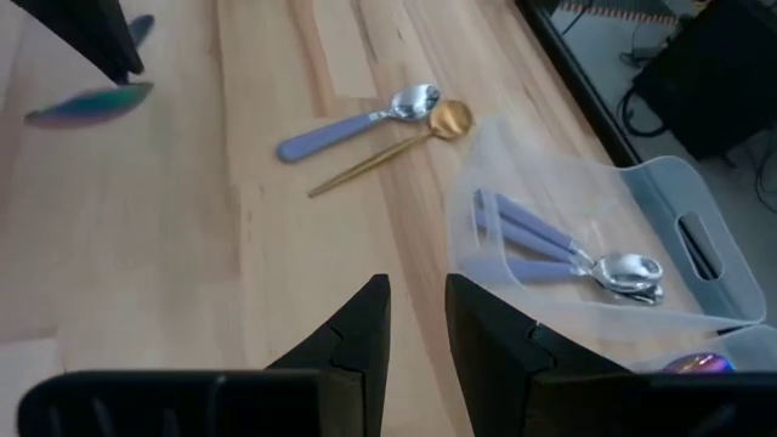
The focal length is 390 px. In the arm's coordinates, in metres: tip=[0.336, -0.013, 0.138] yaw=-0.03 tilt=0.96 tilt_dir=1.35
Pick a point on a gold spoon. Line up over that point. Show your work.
Gold spoon: pixel (452, 120)
Spot straight below the gripper: (335, 384)
Error right in the image ≈ 0.085 m
Error up in the image ≈ 0.227 m
Image right, in the arm's axes = (cos(yaw), sin(yaw)) = (cos(-0.03), sin(-0.03)) = (1.000, -0.030)
Image up, in the arm's axes = (-sin(yaw), cos(yaw)) = (0.030, 1.000)
Move = error right * image right + error up * image up = 0.085 * (1.000, -0.030) + 0.227 * (0.030, 1.000) = (0.092, 0.224) m
Target = tip + move = (0.336, -0.013) + (0.092, 0.224) = (0.428, 0.211) m
Length of the move = sqrt(0.092^2 + 0.224^2) = 0.242 m
Lined up before moving (within 0.02 m)? 0.242 >= 0.02, so no
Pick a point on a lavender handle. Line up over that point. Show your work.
Lavender handle: pixel (516, 236)
Spot straight below the gripper: (335, 384)
Error right in the image ≈ 0.135 m
Error up in the image ≈ 0.118 m
Image right, in the arm's axes = (cos(yaw), sin(yaw)) = (cos(-0.03), sin(-0.03)) = (1.000, -0.030)
Image up, in the arm's axes = (-sin(yaw), cos(yaw)) = (0.030, 1.000)
Move = error right * image right + error up * image up = 0.135 * (1.000, -0.030) + 0.118 * (0.030, 1.000) = (0.139, 0.114) m
Target = tip + move = (0.336, -0.013) + (0.139, 0.114) = (0.475, 0.101) m
Length of the move = sqrt(0.139^2 + 0.114^2) = 0.180 m
Lined up before moving (within 0.02 m)? 0.180 >= 0.02, so no
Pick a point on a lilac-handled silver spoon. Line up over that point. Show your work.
Lilac-handled silver spoon: pixel (414, 102)
Spot straight below the gripper: (335, 384)
Error right in the image ≈ 0.049 m
Error up in the image ≈ 0.236 m
Image right, in the arm's axes = (cos(yaw), sin(yaw)) = (cos(-0.03), sin(-0.03)) = (1.000, -0.030)
Image up, in the arm's axes = (-sin(yaw), cos(yaw)) = (0.030, 1.000)
Move = error right * image right + error up * image up = 0.049 * (1.000, -0.030) + 0.236 * (0.030, 1.000) = (0.056, 0.235) m
Target = tip + move = (0.336, -0.013) + (0.056, 0.235) = (0.392, 0.222) m
Length of the move = sqrt(0.056^2 + 0.235^2) = 0.242 m
Lined up before moving (within 0.02 m)? 0.242 >= 0.02, so no
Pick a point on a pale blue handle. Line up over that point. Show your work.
Pale blue handle: pixel (306, 145)
Spot straight below the gripper: (335, 384)
Error right in the image ≈ -0.038 m
Error up in the image ≈ 0.171 m
Image right, in the arm's axes = (cos(yaw), sin(yaw)) = (cos(-0.03), sin(-0.03)) = (1.000, -0.030)
Image up, in the arm's axes = (-sin(yaw), cos(yaw)) = (0.030, 1.000)
Move = error right * image right + error up * image up = -0.038 * (1.000, -0.030) + 0.171 * (0.030, 1.000) = (-0.033, 0.172) m
Target = tip + move = (0.336, -0.013) + (-0.033, 0.172) = (0.303, 0.159) m
Length of the move = sqrt((-0.033)^2 + 0.172^2) = 0.175 m
Lined up before moving (within 0.02 m)? 0.175 >= 0.02, so no
